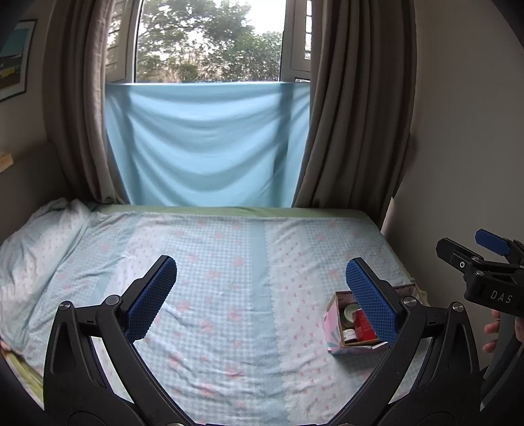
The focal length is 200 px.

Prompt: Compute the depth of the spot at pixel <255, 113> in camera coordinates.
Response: 100.6 cm

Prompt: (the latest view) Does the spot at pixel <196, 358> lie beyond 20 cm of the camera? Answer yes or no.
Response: yes

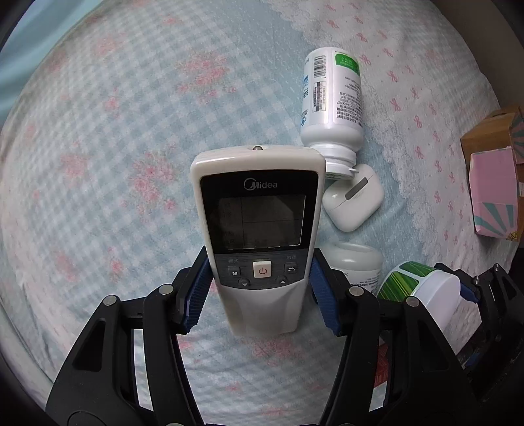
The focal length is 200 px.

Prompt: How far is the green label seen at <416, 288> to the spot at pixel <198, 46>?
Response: 29.2 cm

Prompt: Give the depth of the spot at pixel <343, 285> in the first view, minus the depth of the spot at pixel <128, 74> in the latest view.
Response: 49.3 cm

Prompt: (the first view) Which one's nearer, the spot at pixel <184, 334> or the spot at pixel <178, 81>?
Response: the spot at pixel <184, 334>

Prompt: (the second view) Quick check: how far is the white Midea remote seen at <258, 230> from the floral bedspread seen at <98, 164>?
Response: 17.3 cm

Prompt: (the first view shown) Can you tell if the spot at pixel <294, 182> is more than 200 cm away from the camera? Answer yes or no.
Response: no

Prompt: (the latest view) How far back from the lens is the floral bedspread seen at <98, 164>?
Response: 14.6 cm

